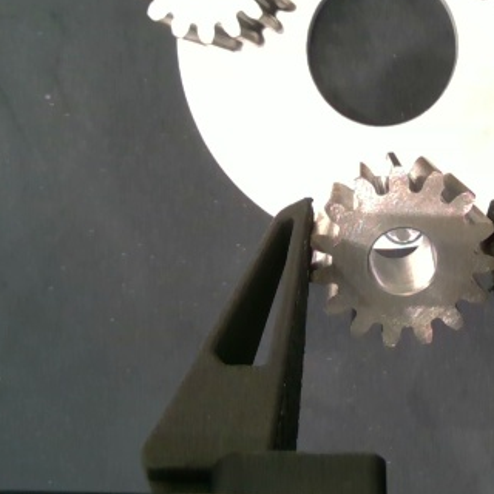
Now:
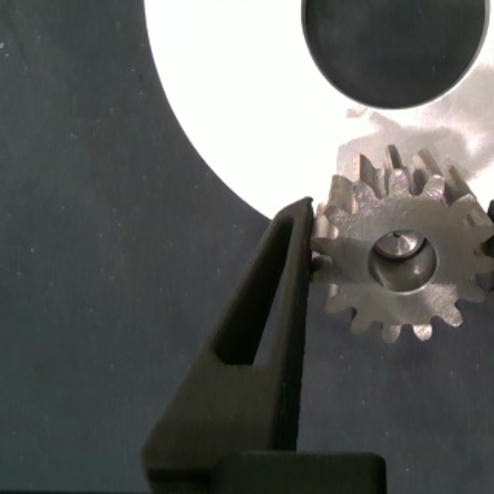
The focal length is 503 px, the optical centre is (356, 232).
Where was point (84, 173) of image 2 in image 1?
[111, 201]
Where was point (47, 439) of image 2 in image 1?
[68, 443]
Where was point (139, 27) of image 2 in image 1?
[162, 78]
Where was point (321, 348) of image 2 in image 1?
[316, 353]
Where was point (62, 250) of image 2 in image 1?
[90, 269]
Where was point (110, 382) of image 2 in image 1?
[128, 388]
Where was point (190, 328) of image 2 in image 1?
[200, 336]
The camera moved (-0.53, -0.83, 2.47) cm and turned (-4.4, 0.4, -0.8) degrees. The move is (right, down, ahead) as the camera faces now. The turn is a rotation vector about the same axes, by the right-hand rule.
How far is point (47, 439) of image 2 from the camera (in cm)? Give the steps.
Match in image 1: (68, 443)
Lens distortion: small
With the camera's turn undone = (68, 443) rotated by (4.4, -0.4, 0.8) degrees = (69, 396)
Parallax in y = 396 - 439 = -43 px
Pixels from centre = 396 - 232 = 164 px
Depth = (focal length * move down - pixels from centre * move ahead) / parallax = (503 * (-0.83) - 164 * 2.47) / (-43) = (-417.49 - 405.08) / (-43) = -822.57 / (-43) = 19.1 cm
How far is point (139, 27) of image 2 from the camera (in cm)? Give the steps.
Match in image 1: (162, 78)
Lens distortion: small
With the camera's turn undone = (162, 78) rotated by (4.4, -0.4, 0.8) degrees = (155, 31)
Parallax in x = 155 - 139 = 16 px
Pixels from centre = 155 - 356 = -201 px
Depth = (focal length * move right - pixels from centre * move ahead) / parallax = (503 * (-0.53) - (-201) * 2.47) / 16 = (-266.59 - (-496.47)) / 16 = 229.88 / 16 = 14.4 cm
